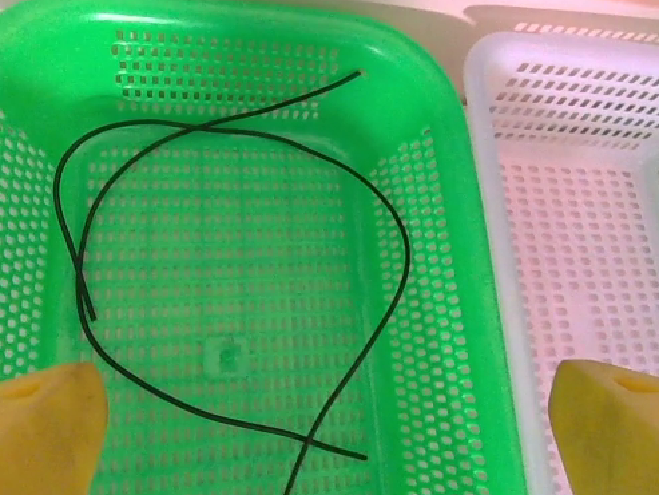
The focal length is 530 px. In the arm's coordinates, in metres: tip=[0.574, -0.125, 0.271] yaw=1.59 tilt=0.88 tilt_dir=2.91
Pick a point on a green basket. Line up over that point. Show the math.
Green basket: at (245, 261)
Where the gripper would land: (213, 404)
Error right in the image ≈ 0.014 m
Error up in the image ≈ 0.087 m
Image right, in the arm's axes = (cos(yaw), sin(yaw)) = (cos(1.59), sin(1.59)) = (-0.019, 1.000)
Image up, in the arm's axes = (-sin(yaw), cos(yaw)) = (-1.000, -0.019)
Move = error right · image right + error up · image up = 0.014 · (-0.019, 1.000) + 0.087 · (-1.000, -0.019) = (-0.087, 0.012) m
New position = tip + move = (0.574, -0.125) + (-0.087, 0.012) = (0.487, -0.113) m
Length of the move = √((-0.087)² + 0.012²) = 0.088 m
Lined up before moving (within 0.02 m)? 0.088 ≥ 0.02, so no
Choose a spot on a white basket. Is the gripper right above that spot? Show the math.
White basket: at (610, 143)
Where the gripper would land: (213, 404)
Error right in the image ≈ 0.308 m
Error up in the image ≈ 0.198 m
Image right, in the arm's axes = (cos(yaw), sin(yaw)) = (cos(1.59), sin(1.59)) = (-0.019, 1.000)
Image up, in the arm's axes = (-sin(yaw), cos(yaw)) = (-1.000, -0.019)
Move = error right · image right + error up · image up = 0.308 · (-0.019, 1.000) + 0.198 · (-1.000, -0.019) = (-0.204, 0.304) m
New position = tip + move = (0.574, -0.125) + (-0.204, 0.304) = (0.370, 0.179) m
Length of the move = √((-0.204)² + 0.304²) = 0.366 m
Lined up (within 0.02 m)? 0.366 ≥ 0.02, so no
